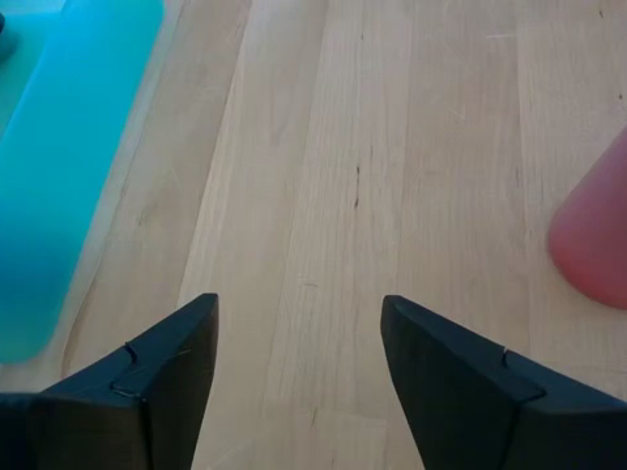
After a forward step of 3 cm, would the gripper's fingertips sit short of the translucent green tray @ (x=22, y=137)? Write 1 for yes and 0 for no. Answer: 1
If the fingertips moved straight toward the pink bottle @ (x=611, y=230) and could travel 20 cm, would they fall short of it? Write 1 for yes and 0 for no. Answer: 0
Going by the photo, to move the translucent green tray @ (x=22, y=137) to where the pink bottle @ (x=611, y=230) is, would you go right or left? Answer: Right.
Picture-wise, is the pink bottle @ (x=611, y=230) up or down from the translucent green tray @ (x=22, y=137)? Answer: Down.
